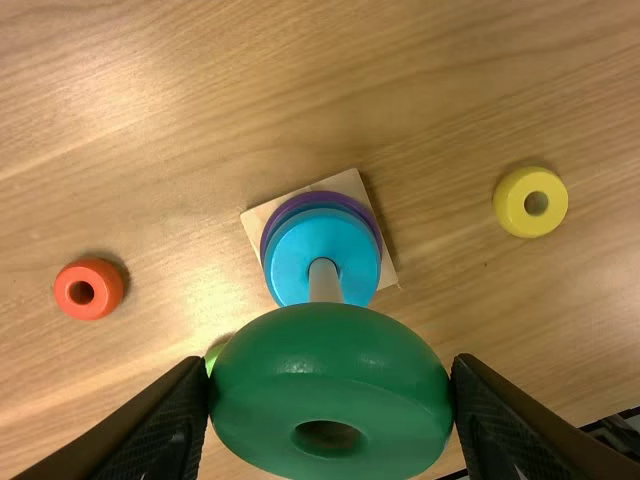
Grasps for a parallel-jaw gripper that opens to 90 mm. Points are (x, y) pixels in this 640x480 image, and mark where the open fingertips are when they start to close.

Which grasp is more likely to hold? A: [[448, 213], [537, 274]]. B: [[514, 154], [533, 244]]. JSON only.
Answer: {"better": "B", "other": "misses"}

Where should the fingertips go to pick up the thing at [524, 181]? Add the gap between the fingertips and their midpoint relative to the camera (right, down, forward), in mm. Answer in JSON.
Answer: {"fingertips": [[513, 248], [533, 153]], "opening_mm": 69, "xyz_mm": [143, -26, 278]}

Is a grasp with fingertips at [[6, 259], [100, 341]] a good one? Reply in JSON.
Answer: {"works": false, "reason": "slips"}

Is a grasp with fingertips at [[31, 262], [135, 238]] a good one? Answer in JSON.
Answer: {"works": false, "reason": "slips"}

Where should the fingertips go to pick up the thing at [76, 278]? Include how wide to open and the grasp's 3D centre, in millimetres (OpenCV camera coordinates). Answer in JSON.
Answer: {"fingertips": [[69, 246], [119, 324]], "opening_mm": 66, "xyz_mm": [-164, 35, 278]}

